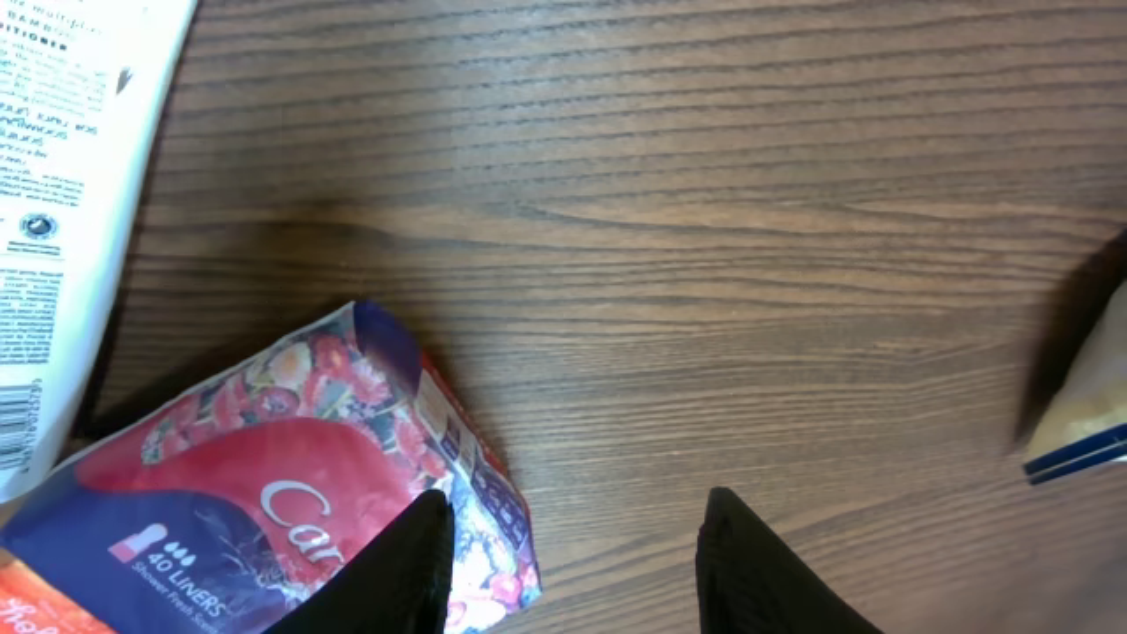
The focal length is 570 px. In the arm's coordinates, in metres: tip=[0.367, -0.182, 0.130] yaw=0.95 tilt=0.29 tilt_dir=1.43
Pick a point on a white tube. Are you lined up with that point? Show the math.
White tube: at (88, 50)
Going straight down, the gripper lands at: (474, 294)
Gap right in the picture ~ -0.099 m
Gap up in the picture ~ 0.079 m
Picture right, in the arm's axes = (cos(yaw), sin(yaw)) = (cos(0.95), sin(0.95)) = (0.582, 0.813)
Picture up, in the arm's axes = (-sin(yaw), cos(yaw)) = (-0.813, 0.582)
Move = gap right * picture right + gap up * picture up = -0.099 * (0.582, 0.813) + 0.079 * (-0.813, 0.582) = (-0.122, -0.035) m
Goal = tip + move = (0.367, -0.182) + (-0.122, -0.035) = (0.245, -0.217) m
Distance to move = sqrt((-0.122)**2 + (-0.035)**2) = 0.127 m
Lined up (within 0.02 m)? 0.127 >= 0.02, so no
